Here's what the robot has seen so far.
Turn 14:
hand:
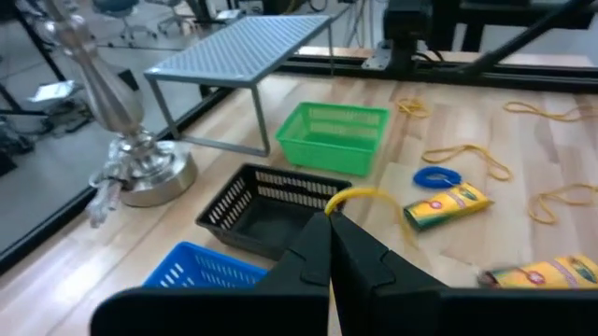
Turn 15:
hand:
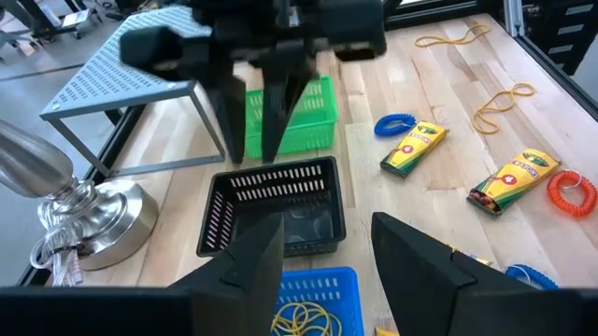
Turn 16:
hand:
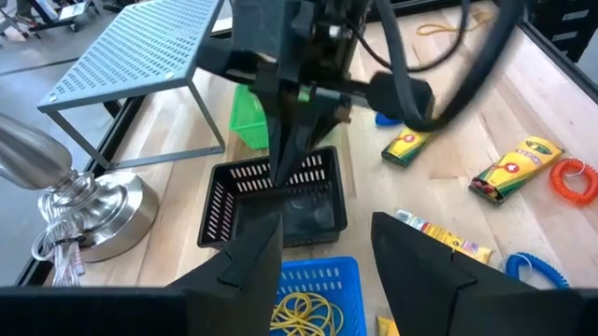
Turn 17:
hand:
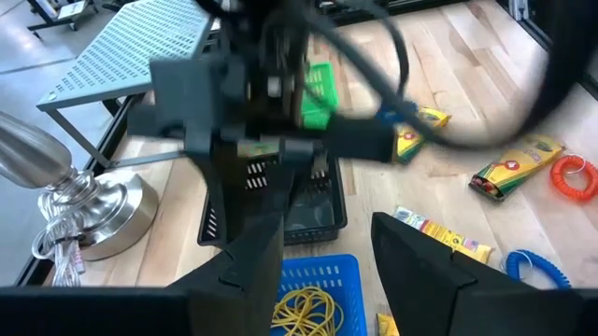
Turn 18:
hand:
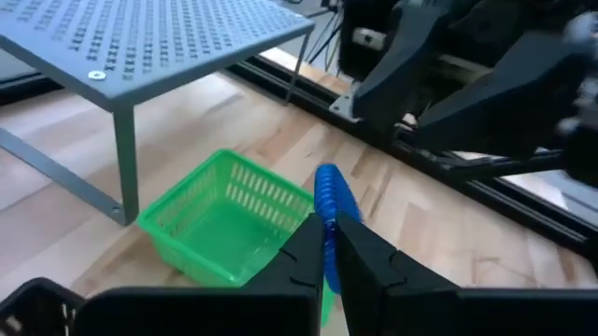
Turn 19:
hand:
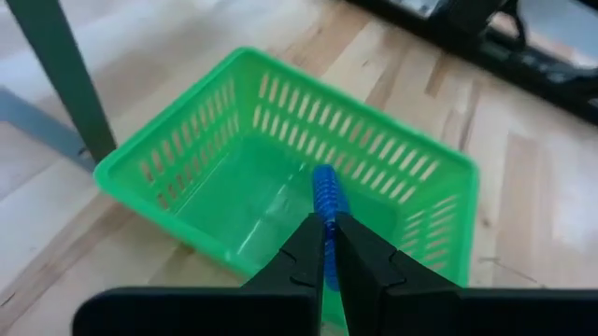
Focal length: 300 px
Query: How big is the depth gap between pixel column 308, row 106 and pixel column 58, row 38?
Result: 7.6 cm
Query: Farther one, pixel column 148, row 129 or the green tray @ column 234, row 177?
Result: the green tray @ column 234, row 177
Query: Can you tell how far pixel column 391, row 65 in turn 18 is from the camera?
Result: 14.1 cm
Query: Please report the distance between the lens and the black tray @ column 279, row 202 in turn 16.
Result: 38.6 cm
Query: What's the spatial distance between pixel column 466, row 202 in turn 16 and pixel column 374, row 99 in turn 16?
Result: 21.3 cm
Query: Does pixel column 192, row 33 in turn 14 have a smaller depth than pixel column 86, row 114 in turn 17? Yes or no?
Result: no
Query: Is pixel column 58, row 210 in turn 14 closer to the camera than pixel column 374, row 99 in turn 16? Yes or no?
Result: no
